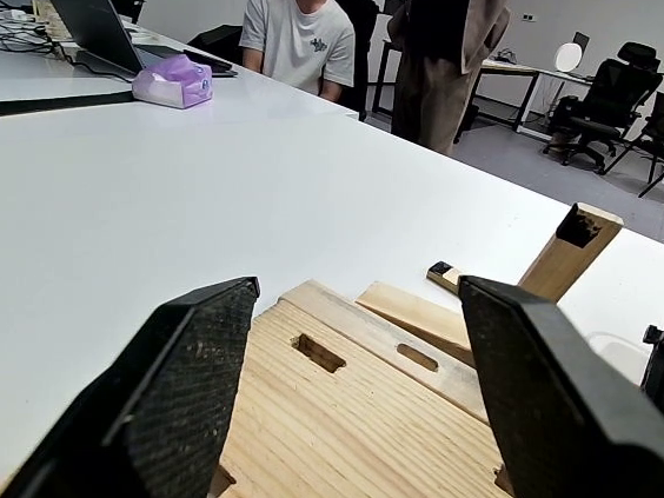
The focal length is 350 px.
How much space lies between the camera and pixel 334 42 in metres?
1.175

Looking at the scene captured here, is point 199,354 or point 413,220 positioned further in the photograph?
point 413,220

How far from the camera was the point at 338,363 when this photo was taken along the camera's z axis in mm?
223

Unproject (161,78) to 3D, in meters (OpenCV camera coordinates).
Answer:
(-0.291, -0.293, 0.639)

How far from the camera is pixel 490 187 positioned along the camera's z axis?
1.965 feet

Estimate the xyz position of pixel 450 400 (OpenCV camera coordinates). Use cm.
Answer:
(7.0, 9.0, 20.5)

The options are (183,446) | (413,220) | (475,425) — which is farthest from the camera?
(413,220)

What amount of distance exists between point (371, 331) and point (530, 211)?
1.383ft

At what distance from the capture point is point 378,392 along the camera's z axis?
0.204 m

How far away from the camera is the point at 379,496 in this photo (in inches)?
6.21

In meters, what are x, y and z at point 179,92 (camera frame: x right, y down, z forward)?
(-0.265, -0.273, 0.647)

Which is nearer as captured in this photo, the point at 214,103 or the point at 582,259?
the point at 582,259

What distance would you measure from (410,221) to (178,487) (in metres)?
0.408

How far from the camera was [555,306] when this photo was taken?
0.067m

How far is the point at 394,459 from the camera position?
17.3cm

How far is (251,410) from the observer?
0.603 feet

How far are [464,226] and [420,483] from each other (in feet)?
1.146

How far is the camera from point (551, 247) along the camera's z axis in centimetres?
22.1

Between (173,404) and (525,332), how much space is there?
2.45 inches

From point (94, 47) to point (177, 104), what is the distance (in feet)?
1.074

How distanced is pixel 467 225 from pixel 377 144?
0.314m

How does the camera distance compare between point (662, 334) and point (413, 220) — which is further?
point (413, 220)

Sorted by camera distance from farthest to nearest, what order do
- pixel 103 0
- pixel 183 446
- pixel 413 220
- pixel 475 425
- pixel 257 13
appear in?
pixel 257 13
pixel 103 0
pixel 413 220
pixel 475 425
pixel 183 446
